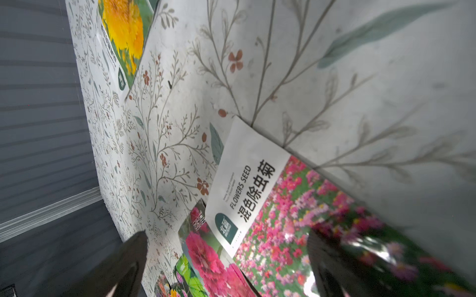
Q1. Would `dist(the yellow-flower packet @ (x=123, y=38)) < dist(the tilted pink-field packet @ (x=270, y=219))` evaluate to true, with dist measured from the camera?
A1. No

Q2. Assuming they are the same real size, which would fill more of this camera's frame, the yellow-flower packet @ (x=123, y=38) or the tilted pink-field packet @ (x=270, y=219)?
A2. The tilted pink-field packet

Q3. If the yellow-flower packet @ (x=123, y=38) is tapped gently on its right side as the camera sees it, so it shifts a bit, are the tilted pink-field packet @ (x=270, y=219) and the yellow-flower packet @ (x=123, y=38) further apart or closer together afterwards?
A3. Further apart

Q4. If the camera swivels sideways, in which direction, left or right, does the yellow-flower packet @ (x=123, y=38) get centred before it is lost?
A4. Left

